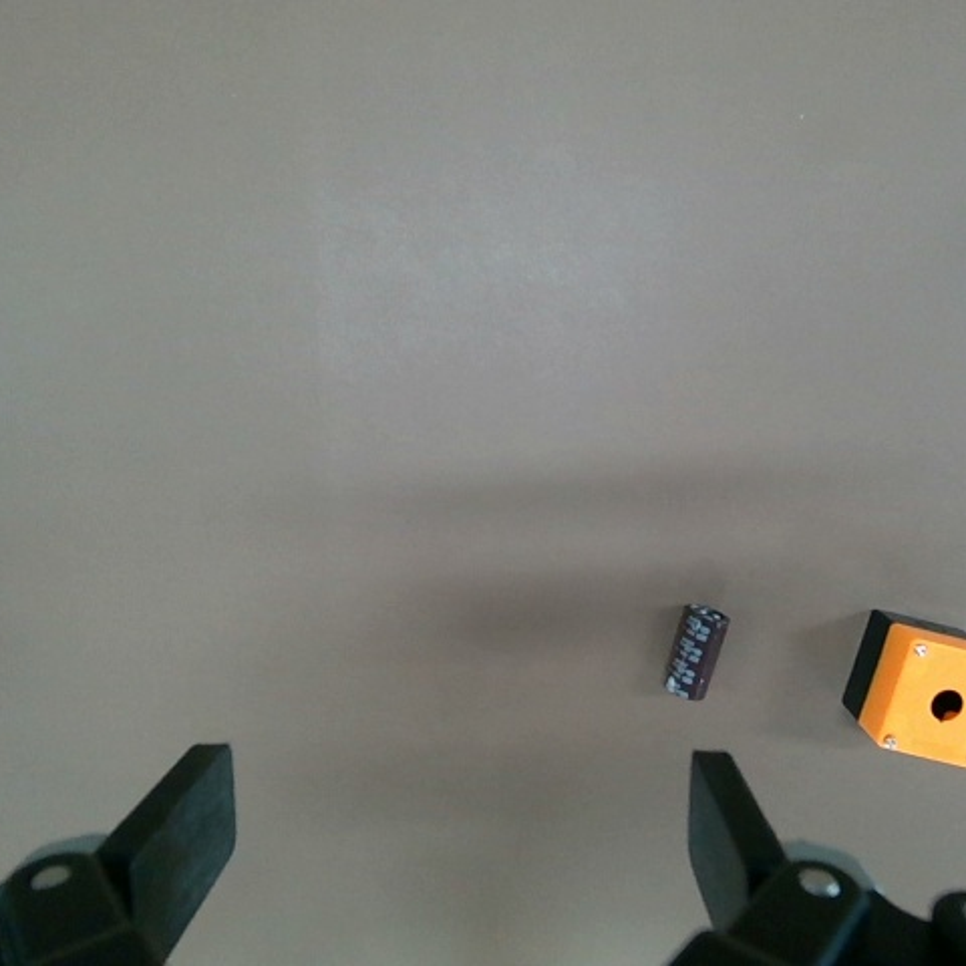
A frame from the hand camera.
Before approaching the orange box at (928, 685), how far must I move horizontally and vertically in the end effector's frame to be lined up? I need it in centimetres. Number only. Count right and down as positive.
[27.9, 10.8]
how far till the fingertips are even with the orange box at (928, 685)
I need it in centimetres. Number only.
32.5
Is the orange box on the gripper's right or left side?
right
